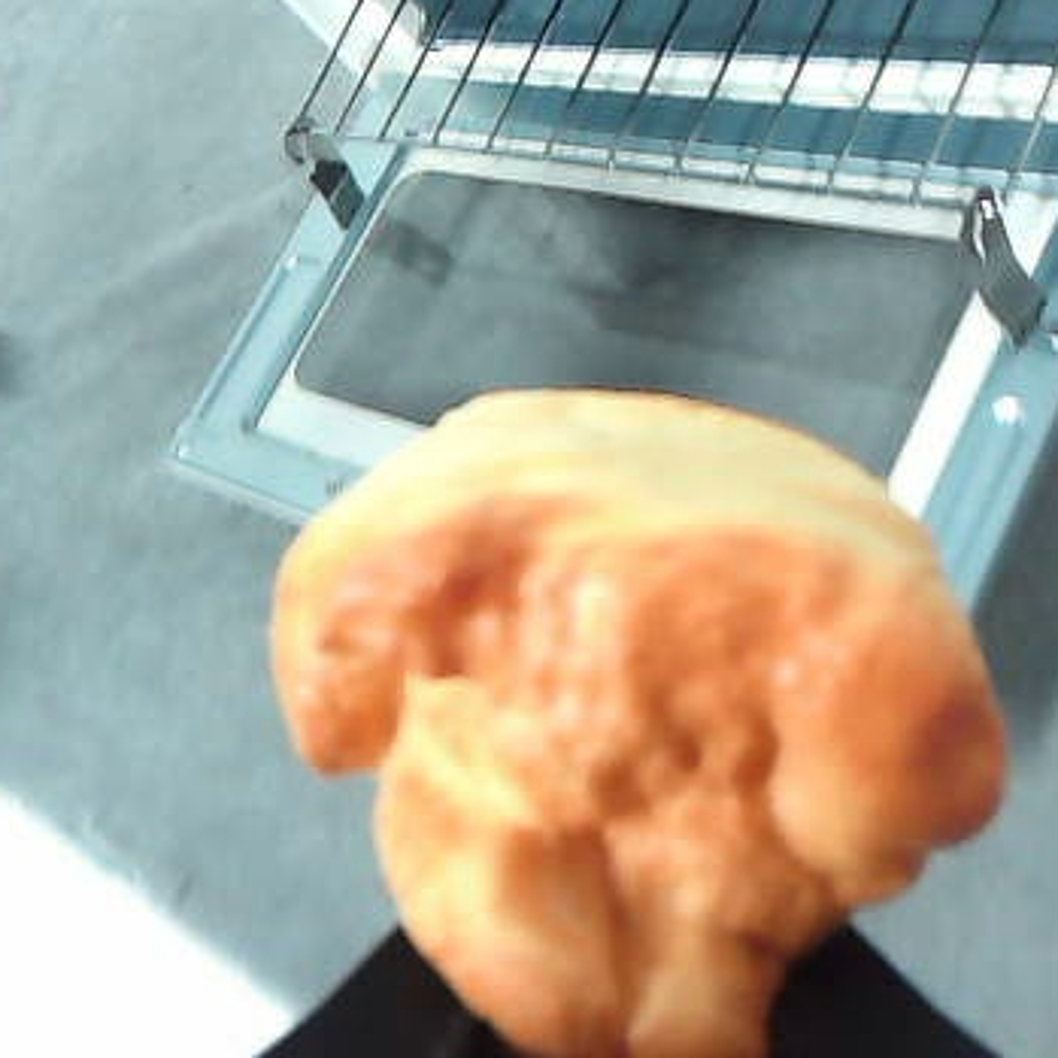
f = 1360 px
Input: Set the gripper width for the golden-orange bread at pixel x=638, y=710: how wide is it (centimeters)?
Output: My estimate is 4.2 centimeters.
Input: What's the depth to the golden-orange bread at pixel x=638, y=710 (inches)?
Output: Depth: 3.1 inches.
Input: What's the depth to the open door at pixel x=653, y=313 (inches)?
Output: Estimated at 17.5 inches.
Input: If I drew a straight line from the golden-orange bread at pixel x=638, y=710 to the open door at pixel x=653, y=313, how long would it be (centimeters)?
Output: About 37.5 centimeters, straight-line.
